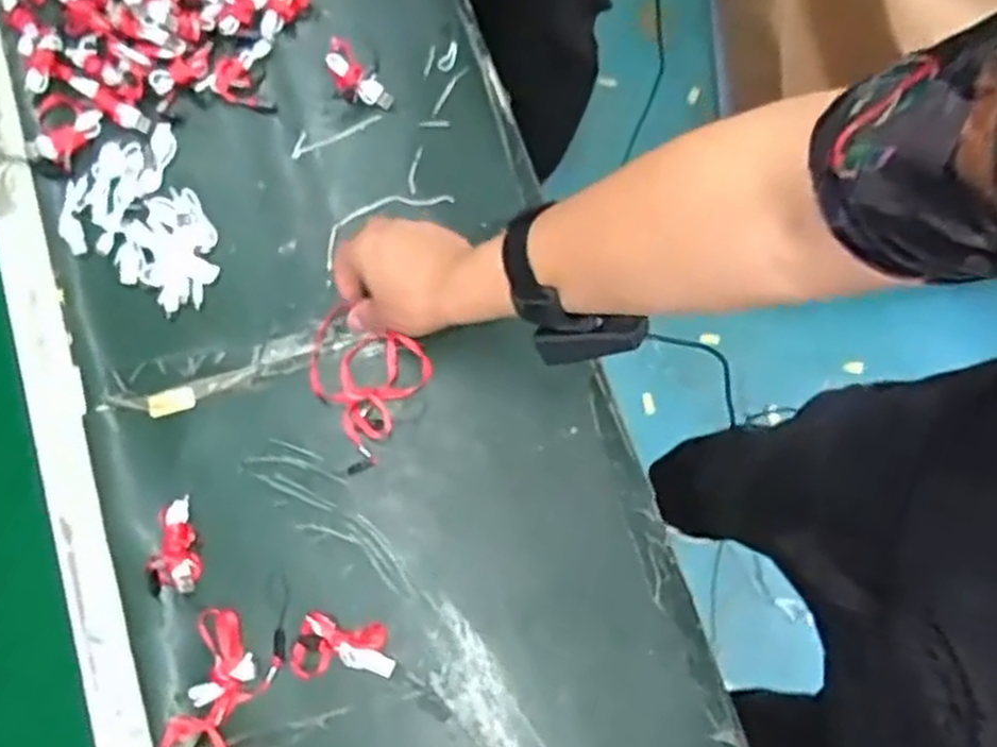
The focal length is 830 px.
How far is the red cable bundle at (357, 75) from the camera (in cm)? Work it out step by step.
Endpoints: (330, 42), (389, 110)
True span: about 7.8 cm
Span in pixels = sqrt((389 - 330)^2 + (110 - 42)^2) = 90 px
Depth = focal length * true span / span in pixels = 830 * 7.8 / 90 = 71.9 cm
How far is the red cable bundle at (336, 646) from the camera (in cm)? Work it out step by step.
Endpoints: (289, 662), (395, 661)
True span: about 7.7 cm
Span in pixels = sqrt((395 - 289)^2 + (662 - 661)^2) = 106 px
Depth = focal length * true span / span in pixels = 830 * 7.7 / 106 = 60.3 cm
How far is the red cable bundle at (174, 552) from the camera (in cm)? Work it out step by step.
Endpoints: (171, 503), (189, 594)
True span: about 7.0 cm
Span in pixels = sqrt((189 - 171)^2 + (594 - 503)^2) = 93 px
Depth = focal length * true span / span in pixels = 830 * 7.0 / 93 = 62.5 cm
